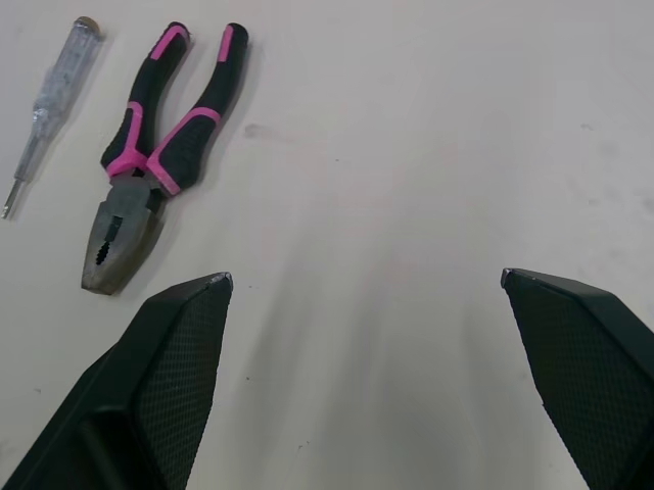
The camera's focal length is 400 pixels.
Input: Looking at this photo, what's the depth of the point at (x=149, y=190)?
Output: It's roughly 178 mm from the lens.
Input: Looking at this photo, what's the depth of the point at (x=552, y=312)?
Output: It's roughly 82 mm from the lens.
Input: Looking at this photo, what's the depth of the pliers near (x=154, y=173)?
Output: It's roughly 177 mm from the lens.
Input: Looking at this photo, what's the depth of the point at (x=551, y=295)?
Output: It's roughly 82 mm from the lens.
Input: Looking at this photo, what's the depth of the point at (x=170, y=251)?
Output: It's roughly 178 mm from the lens.
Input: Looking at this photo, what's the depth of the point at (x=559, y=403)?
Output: It's roughly 79 mm from the lens.
